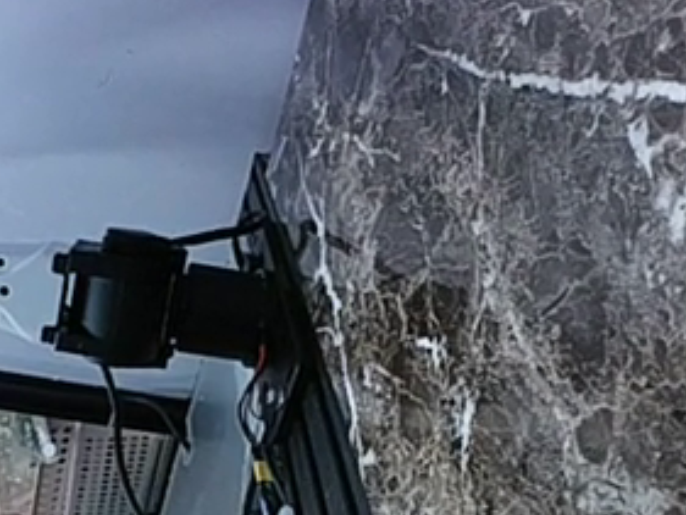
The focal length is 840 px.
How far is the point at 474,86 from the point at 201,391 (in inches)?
21.05

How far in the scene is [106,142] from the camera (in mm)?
708

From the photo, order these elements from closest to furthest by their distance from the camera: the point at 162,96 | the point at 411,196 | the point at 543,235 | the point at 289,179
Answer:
1. the point at 543,235
2. the point at 411,196
3. the point at 289,179
4. the point at 162,96

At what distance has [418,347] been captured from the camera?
355 mm

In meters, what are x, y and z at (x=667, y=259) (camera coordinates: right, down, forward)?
(0.087, 0.000, 0.214)

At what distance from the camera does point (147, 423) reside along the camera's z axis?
83.5 cm

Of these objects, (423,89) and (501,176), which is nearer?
(501,176)

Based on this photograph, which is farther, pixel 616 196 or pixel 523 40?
pixel 523 40

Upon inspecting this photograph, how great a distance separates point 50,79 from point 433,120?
0.421 metres

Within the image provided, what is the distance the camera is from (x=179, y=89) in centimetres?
69.9

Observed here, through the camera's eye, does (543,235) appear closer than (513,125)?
Yes

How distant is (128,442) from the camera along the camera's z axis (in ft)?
2.989

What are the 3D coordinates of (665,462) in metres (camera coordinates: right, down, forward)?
(0.083, 0.049, 0.198)

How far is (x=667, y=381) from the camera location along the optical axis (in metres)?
0.204

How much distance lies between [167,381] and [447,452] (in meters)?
0.581

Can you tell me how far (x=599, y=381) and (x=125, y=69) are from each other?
0.551 m

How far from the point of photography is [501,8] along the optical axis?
32.7cm

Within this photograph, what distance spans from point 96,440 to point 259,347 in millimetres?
420

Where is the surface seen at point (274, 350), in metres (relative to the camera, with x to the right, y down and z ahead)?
(-0.044, 0.060, 0.540)

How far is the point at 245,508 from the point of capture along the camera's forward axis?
544 mm

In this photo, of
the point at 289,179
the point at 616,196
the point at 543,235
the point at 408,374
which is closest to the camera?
the point at 616,196

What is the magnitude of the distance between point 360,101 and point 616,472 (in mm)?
315

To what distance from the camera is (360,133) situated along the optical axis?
477 mm
